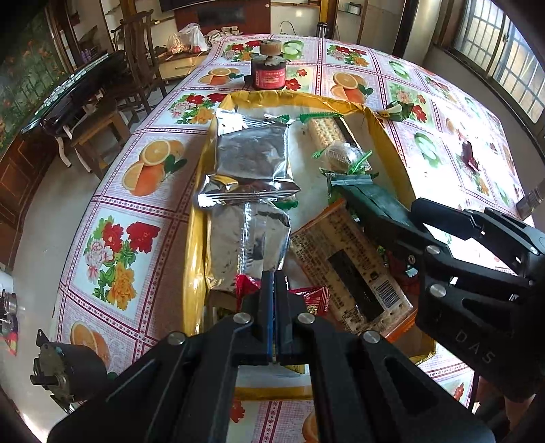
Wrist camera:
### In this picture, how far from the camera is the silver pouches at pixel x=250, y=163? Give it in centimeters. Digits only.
14.5

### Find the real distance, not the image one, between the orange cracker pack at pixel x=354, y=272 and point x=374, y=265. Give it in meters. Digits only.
0.016

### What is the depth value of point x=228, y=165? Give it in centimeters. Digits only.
14.1

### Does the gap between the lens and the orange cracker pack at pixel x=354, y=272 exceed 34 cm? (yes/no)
No.

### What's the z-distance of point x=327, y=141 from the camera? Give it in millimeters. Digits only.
209

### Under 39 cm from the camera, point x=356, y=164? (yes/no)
Yes.

